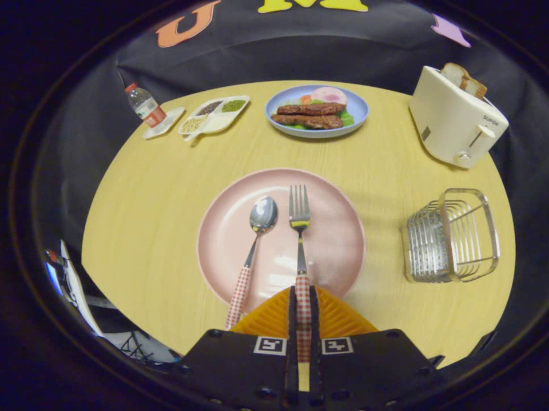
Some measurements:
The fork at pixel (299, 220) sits 0.204 metres from the camera.
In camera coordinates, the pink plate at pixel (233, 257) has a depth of 0.220 metres.
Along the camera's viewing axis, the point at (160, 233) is 0.271 metres out.
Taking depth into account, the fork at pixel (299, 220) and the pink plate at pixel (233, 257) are 0.100 metres apart.
